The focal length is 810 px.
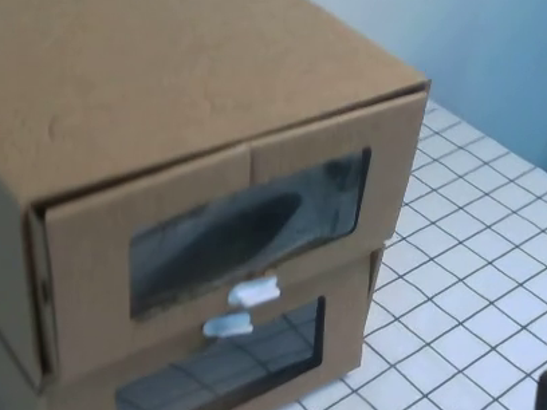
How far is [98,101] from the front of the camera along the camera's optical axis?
441 mm

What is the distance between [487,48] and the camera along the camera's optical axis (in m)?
1.15

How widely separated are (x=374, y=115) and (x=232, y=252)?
0.388ft

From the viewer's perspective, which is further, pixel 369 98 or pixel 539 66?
pixel 539 66

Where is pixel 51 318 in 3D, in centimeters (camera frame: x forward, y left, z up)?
(41.6, 11.3, -5.8)

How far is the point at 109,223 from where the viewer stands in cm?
39.9

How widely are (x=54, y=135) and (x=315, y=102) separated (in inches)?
5.78

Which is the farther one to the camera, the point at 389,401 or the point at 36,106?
the point at 389,401

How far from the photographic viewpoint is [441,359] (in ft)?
2.34

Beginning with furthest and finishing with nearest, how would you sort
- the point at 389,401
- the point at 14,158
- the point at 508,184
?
the point at 508,184
the point at 389,401
the point at 14,158

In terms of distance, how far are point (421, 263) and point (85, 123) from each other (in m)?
0.47

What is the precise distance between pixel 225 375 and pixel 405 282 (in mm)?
252

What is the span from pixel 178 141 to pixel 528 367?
442 millimetres

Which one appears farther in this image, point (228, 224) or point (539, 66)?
point (539, 66)

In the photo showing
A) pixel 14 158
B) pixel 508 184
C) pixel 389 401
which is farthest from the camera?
pixel 508 184

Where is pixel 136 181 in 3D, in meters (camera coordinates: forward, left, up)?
(0.402, 0.067, 0.011)

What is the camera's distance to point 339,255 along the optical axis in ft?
1.83

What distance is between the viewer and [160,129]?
427mm

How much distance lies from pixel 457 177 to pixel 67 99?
599 mm

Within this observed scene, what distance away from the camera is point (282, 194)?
0.49 m

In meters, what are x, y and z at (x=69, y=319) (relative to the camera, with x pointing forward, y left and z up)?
(0.421, 0.106, -0.060)

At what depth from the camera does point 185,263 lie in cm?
47.1

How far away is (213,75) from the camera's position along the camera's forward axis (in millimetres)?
477
